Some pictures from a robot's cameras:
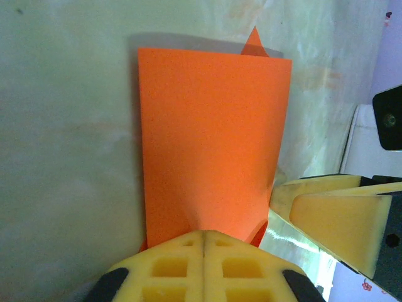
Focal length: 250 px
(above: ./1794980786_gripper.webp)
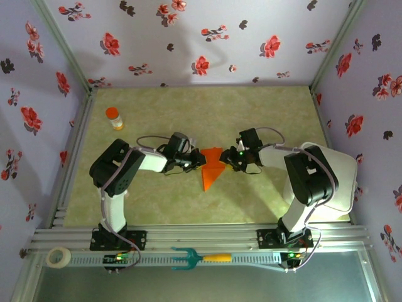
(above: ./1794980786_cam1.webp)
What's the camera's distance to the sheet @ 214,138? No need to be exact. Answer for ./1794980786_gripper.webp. 9 centimetres
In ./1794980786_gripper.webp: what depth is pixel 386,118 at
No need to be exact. 17 centimetres
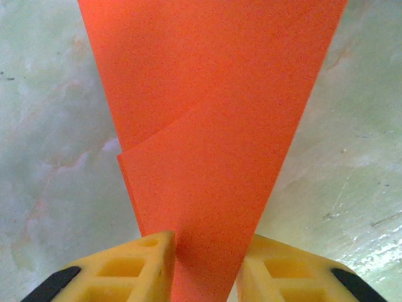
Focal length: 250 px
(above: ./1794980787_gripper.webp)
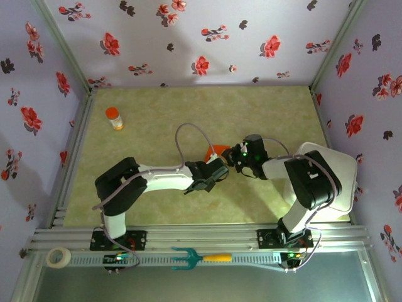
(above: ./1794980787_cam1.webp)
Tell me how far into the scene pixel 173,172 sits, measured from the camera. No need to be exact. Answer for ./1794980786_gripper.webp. 8 centimetres
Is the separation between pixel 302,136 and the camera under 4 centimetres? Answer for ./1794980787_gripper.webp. no
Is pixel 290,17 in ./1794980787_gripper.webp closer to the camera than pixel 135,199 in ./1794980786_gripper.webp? no
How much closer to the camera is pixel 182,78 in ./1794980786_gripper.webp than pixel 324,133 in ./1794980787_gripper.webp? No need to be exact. 3 centimetres
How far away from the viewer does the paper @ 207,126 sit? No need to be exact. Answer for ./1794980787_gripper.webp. 10 centimetres
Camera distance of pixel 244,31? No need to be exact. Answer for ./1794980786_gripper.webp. 10 centimetres
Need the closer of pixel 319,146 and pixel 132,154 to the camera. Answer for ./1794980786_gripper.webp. pixel 132,154
